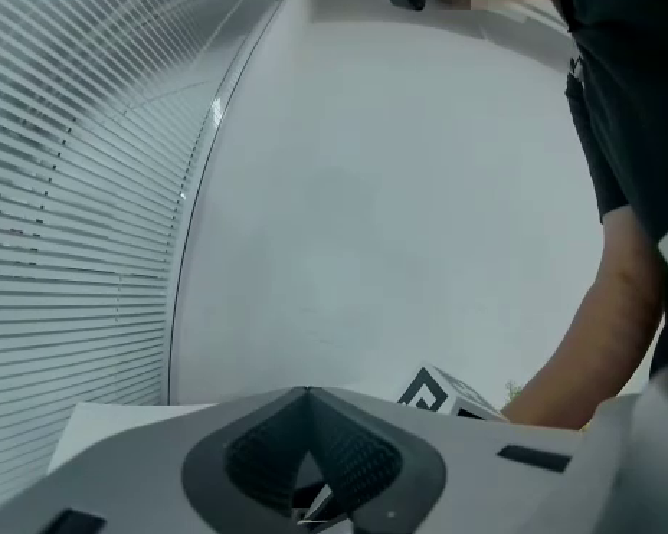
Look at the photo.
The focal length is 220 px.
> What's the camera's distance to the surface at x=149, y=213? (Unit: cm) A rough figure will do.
42cm
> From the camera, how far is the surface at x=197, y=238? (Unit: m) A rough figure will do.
0.60m
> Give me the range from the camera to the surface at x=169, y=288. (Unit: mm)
516mm
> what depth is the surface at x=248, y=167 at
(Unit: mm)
634mm
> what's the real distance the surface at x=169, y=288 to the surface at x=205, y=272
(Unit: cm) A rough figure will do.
12cm
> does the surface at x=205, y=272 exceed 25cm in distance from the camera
Yes
